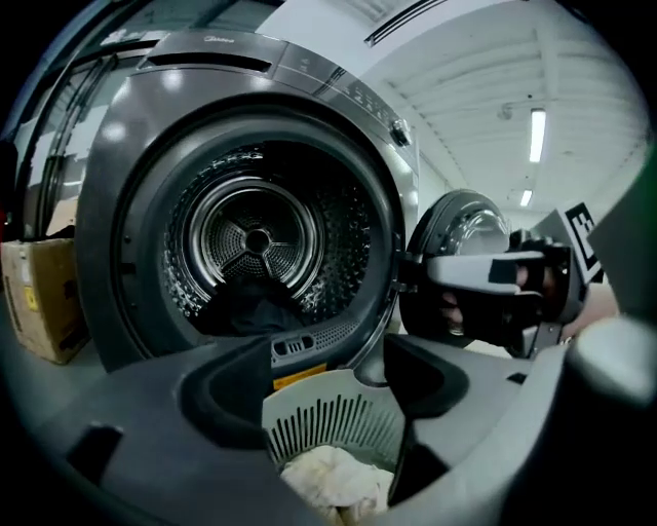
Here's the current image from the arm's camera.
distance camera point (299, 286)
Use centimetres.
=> 68.3 cm
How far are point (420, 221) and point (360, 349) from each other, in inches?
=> 12.2 in
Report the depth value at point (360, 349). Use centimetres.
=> 30.4 cm
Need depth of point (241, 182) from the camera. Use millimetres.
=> 489 mm
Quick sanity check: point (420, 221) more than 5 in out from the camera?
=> yes
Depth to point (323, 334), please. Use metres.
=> 0.286 m
